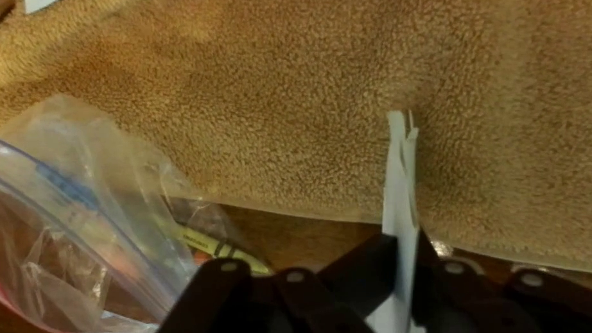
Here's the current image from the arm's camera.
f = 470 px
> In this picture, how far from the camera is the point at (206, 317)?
10 centimeters
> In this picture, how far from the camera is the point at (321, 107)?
22 centimeters
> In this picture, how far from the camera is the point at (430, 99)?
21 centimeters
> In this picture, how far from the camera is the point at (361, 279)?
12 centimeters
